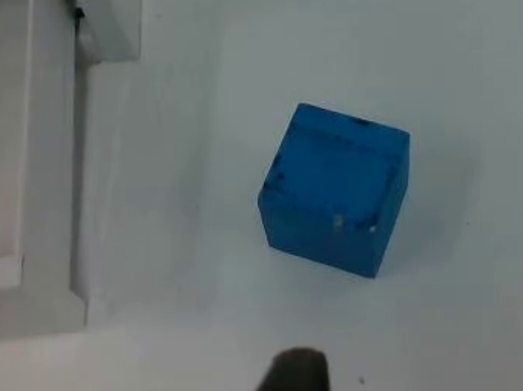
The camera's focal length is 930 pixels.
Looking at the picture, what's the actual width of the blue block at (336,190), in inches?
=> 2 in
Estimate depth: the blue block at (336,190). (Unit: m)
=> 0.37 m
